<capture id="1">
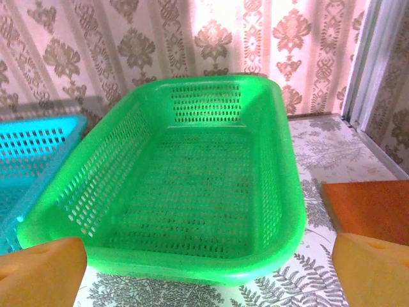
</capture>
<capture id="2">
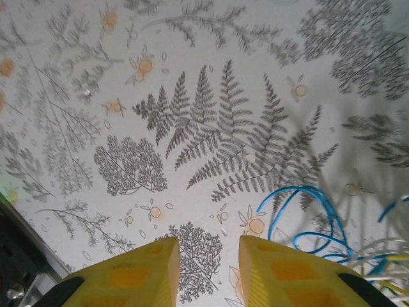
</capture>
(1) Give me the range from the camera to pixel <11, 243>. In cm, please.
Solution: Roughly 24.7 cm from the viewpoint.
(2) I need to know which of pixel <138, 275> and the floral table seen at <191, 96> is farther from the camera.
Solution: I think the floral table seen at <191, 96>.
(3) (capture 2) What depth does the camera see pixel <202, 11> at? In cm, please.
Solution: Its depth is about 19.3 cm.
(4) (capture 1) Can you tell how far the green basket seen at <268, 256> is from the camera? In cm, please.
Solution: 17.9 cm.
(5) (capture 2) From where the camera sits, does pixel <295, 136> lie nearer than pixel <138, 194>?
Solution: yes
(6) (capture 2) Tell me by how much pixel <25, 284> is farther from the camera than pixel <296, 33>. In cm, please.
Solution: Roughly 6.7 cm.
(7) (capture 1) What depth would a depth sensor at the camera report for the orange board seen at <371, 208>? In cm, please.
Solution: I'd estimate 29.6 cm.
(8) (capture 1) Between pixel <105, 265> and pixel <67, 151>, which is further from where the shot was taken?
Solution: Pixel <67, 151>.
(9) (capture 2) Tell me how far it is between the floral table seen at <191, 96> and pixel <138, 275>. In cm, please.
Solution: 14.7 cm or so.
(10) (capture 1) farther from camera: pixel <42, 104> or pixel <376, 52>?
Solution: Pixel <42, 104> is the farther one.
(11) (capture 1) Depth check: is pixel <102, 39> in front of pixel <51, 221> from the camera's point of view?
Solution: no
